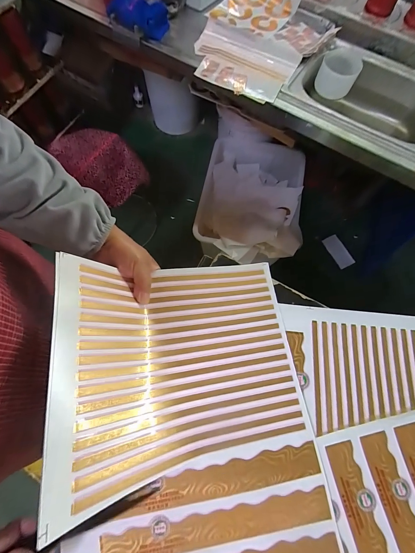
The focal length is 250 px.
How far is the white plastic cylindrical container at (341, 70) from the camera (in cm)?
83.0
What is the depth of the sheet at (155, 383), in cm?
32.1
